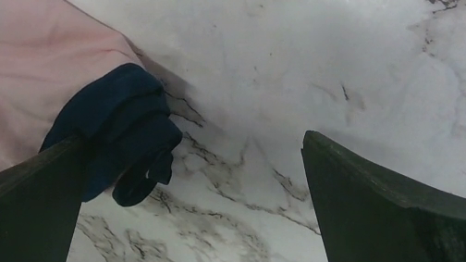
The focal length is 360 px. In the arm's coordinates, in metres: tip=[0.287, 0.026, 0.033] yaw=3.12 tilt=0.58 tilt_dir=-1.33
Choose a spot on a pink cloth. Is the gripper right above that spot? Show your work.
Pink cloth: pixel (5, 51)
Spot straight below the gripper: (204, 120)
Error right in the image ≈ -0.089 m
Error up in the image ≈ 0.033 m
Image right, in the arm's axes = (cos(yaw), sin(yaw)) = (cos(3.12), sin(3.12)) = (-1.000, 0.022)
Image up, in the arm's axes = (-sin(yaw), cos(yaw)) = (-0.022, -1.000)
Move = error right × image right + error up × image up = -0.089 × (-1.000, 0.022) + 0.033 × (-0.022, -1.000) = (0.088, -0.035) m
Goal = tip + move = (0.287, 0.026) + (0.088, -0.035) = (0.375, -0.009) m
Length of the move = √(0.088² + (-0.035)²) = 0.095 m
Lined up (within 0.02 m)? 0.095 ≥ 0.02, so no
